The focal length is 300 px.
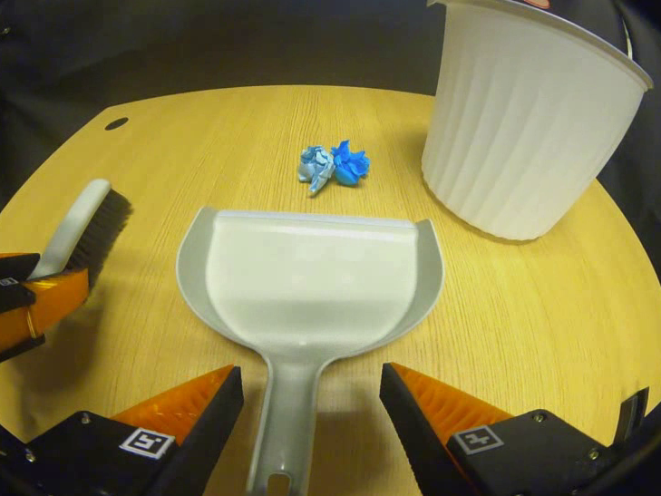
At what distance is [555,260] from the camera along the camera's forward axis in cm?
24.6

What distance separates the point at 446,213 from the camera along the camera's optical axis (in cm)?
27.1

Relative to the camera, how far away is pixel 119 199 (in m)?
0.250

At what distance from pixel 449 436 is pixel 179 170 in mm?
344

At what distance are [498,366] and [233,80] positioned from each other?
23.87 inches

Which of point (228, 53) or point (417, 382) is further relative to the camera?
point (228, 53)

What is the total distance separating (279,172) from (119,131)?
0.325 m

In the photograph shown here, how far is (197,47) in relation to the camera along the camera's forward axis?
36.6cm

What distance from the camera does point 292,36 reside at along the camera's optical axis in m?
0.371

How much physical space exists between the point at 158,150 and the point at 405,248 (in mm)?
328

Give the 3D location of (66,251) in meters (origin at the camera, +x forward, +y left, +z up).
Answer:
(0.159, 0.208, -0.004)

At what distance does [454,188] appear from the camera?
251 millimetres

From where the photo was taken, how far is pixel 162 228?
232 millimetres

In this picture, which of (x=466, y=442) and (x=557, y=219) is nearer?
(x=466, y=442)

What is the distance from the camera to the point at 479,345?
0.188 meters

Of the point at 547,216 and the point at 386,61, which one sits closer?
the point at 547,216

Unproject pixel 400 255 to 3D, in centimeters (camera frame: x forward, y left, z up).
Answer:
(22.8, -5.6, -0.7)
